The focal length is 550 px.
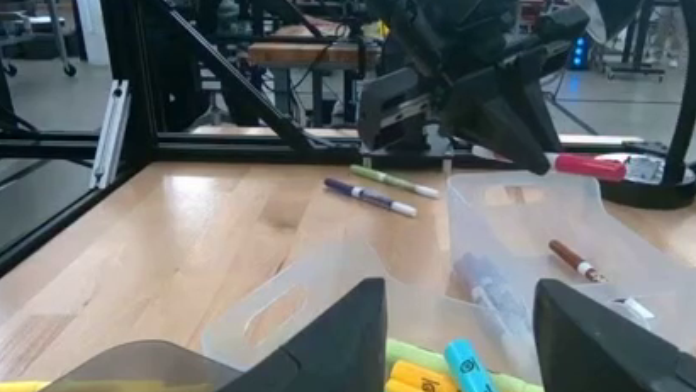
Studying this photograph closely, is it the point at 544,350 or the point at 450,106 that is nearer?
the point at 544,350

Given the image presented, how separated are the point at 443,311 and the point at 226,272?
19.7cm

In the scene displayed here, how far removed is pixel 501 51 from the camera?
1.216 ft

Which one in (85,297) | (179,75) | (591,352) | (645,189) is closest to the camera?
(591,352)

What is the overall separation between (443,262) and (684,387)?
1.474 feet

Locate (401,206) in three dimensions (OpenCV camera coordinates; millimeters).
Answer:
(61, 12, 616)

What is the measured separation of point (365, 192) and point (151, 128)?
0.309 m

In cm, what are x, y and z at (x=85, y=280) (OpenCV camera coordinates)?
(-22.3, 7.3, 49.2)

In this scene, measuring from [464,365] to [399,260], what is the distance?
20.8 cm

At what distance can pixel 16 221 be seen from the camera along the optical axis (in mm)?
609

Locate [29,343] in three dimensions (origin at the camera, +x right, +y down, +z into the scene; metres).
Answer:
(-0.224, 0.105, 0.408)

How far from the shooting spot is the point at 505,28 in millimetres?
367

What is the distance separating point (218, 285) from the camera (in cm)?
47.5

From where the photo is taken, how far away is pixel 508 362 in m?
0.362

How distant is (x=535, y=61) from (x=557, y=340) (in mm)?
318

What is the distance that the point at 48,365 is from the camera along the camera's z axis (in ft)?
1.262

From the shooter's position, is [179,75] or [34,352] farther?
[179,75]

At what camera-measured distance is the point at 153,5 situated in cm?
70.3

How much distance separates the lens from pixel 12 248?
1.765ft

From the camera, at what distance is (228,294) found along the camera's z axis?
463 millimetres

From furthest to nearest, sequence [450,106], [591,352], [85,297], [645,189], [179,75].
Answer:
1. [179,75]
2. [645,189]
3. [85,297]
4. [450,106]
5. [591,352]

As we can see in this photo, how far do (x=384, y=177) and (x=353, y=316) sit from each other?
0.615m

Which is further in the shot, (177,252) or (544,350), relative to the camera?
(177,252)
